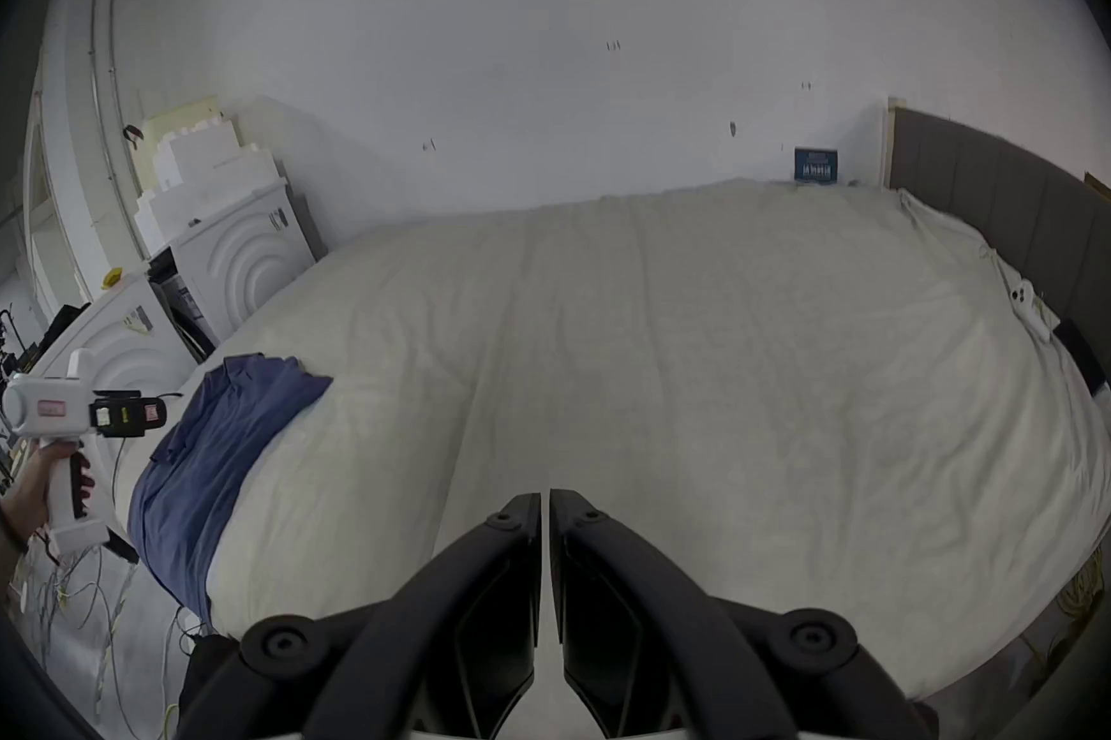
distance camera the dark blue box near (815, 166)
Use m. The camera is 0.917 metres from the dark blue box near (815, 166).
